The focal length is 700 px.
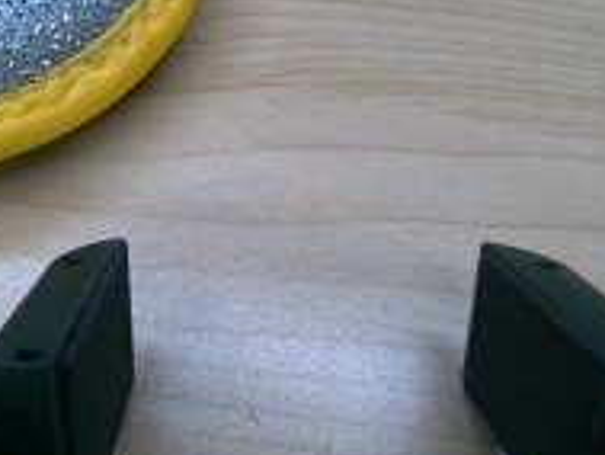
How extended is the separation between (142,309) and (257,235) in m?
0.024

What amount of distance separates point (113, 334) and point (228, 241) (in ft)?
0.134

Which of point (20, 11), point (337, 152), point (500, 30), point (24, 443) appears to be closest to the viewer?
point (24, 443)

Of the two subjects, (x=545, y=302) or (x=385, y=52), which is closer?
(x=545, y=302)

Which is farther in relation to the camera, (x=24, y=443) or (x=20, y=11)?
(x=20, y=11)

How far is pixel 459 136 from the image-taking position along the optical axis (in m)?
0.140

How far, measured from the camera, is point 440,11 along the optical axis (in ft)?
0.520

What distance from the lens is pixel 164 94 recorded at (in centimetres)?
13.9

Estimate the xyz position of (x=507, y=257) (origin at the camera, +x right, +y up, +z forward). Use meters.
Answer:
(0.027, -0.004, 0.094)

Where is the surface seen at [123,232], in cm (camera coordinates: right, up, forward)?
(-3.2, -0.1, 12.2)

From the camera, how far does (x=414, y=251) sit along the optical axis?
12.5 centimetres

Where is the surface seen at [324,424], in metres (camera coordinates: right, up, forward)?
(0.003, -0.031, 0.107)

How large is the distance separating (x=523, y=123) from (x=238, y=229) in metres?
0.061

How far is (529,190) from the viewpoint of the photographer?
5.28 inches

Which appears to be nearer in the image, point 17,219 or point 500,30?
point 17,219

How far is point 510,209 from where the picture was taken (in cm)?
13.1

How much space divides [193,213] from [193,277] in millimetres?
13

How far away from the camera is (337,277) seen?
12.1 cm

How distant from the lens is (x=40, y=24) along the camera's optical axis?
0.113m

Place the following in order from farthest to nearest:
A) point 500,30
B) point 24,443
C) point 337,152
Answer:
point 500,30 > point 337,152 > point 24,443

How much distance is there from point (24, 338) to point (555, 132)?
11.1 centimetres

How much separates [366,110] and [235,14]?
0.037 m

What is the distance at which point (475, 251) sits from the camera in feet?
0.413
